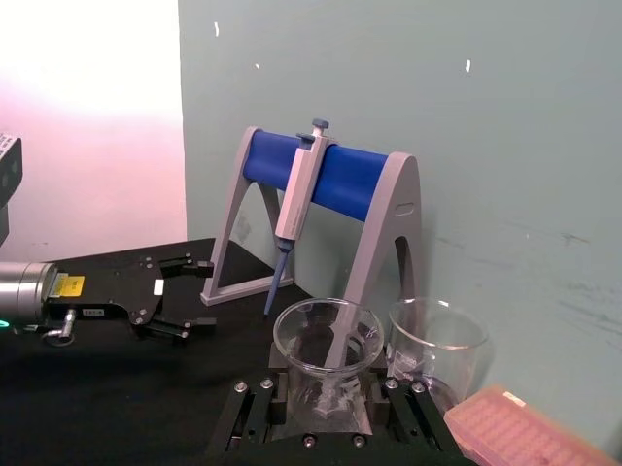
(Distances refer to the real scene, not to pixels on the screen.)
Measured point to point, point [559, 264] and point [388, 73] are 29 cm apart.
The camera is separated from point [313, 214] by 63 cm.
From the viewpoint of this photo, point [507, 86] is 35 cm away.
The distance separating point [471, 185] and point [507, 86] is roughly 10 cm.
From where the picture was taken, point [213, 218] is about 98 cm away.
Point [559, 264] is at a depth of 34 cm.
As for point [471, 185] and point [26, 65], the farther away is point [26, 65].
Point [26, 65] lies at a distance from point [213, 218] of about 52 cm.
